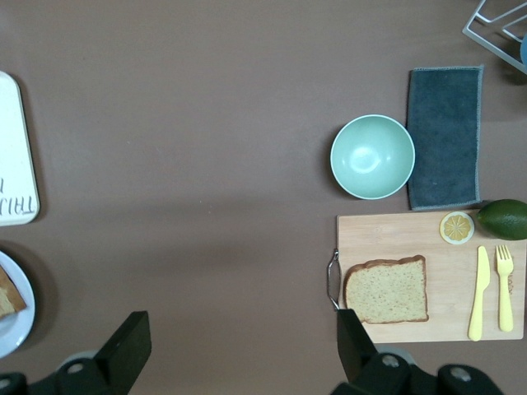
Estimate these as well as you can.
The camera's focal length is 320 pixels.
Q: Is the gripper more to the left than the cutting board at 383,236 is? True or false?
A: true
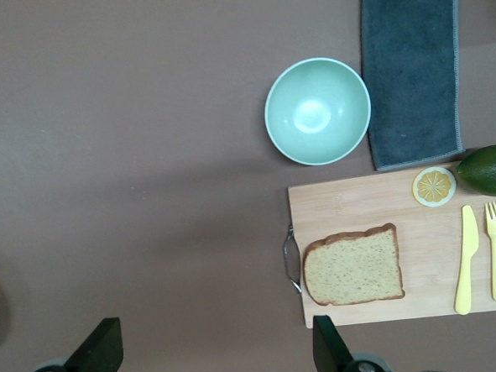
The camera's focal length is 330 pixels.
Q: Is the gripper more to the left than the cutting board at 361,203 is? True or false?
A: true
